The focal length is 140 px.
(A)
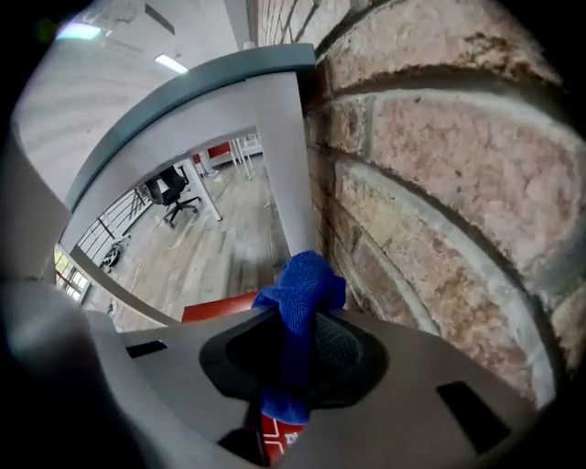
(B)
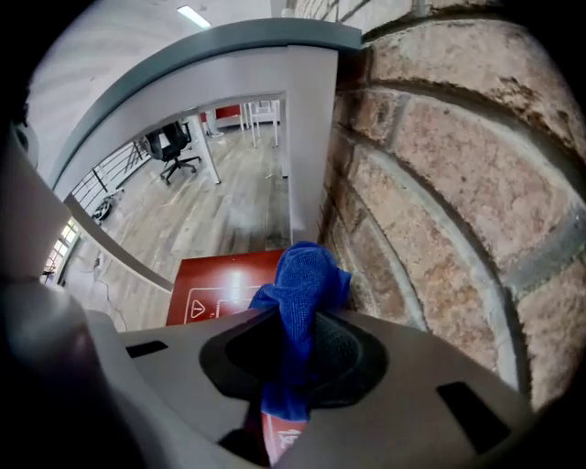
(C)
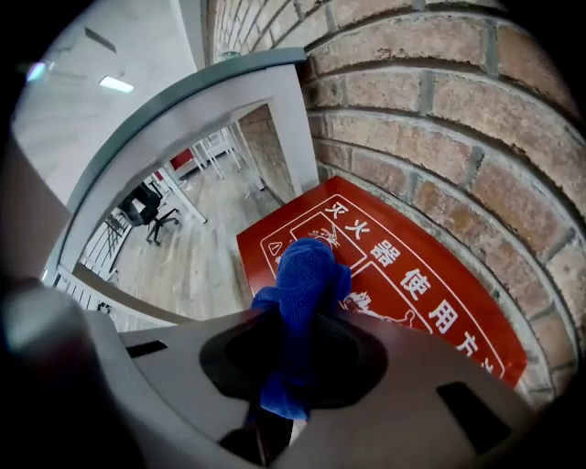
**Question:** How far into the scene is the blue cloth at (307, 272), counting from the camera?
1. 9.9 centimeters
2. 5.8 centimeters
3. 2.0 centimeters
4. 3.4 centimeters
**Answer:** 1. 9.9 centimeters

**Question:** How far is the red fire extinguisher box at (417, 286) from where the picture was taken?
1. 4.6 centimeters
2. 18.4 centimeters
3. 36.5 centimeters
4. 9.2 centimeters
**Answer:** 4. 9.2 centimeters

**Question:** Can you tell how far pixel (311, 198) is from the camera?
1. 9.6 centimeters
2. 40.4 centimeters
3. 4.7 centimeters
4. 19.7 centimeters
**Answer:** 4. 19.7 centimeters

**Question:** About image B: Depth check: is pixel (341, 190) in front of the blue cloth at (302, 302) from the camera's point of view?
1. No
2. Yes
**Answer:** 1. No

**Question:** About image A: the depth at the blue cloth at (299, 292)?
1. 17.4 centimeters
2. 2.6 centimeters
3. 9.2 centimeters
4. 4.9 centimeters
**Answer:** 3. 9.2 centimeters

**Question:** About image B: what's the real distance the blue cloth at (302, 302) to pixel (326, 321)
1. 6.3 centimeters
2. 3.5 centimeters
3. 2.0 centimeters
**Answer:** 3. 2.0 centimeters

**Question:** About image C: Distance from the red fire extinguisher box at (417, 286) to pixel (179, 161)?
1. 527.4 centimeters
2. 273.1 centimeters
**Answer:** 1. 527.4 centimeters

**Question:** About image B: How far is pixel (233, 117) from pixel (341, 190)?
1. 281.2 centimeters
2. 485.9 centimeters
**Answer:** 2. 485.9 centimeters

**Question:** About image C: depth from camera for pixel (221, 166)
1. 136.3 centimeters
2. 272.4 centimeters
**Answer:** 2. 272.4 centimeters

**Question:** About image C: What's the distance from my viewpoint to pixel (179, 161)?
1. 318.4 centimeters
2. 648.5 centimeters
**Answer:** 1. 318.4 centimeters

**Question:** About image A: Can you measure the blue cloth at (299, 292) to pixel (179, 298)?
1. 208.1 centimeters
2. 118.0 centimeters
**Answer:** 2. 118.0 centimeters

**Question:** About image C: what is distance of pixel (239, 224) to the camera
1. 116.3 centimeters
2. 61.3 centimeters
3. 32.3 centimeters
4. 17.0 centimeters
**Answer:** 1. 116.3 centimeters

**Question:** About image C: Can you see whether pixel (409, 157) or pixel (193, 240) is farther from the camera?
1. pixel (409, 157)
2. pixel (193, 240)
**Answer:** 2. pixel (193, 240)

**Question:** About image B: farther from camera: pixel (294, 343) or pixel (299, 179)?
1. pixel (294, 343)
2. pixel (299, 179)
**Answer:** 2. pixel (299, 179)

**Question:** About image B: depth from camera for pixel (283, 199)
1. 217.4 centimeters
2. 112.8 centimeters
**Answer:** 2. 112.8 centimeters

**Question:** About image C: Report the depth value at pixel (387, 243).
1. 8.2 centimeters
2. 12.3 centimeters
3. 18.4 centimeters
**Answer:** 2. 12.3 centimeters

